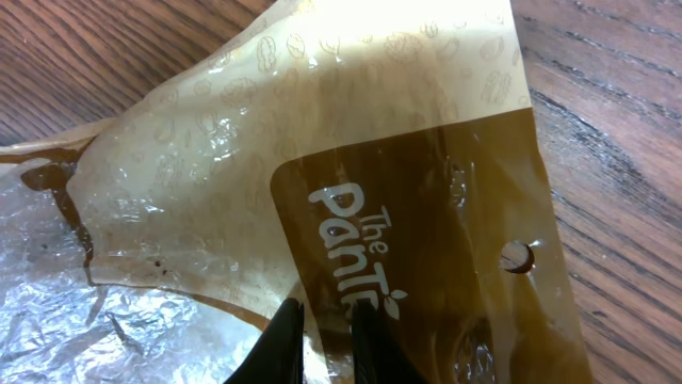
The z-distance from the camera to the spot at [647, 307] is 78 millimetres.
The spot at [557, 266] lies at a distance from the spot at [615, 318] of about 17 millimetres.
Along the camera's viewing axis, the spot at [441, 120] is 79 millimetres out.
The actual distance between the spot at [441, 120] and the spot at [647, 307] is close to 63 millimetres.
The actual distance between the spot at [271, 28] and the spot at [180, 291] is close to 75 millimetres.
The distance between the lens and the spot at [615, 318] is 80 millimetres.
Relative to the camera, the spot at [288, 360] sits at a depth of 63 millimetres.
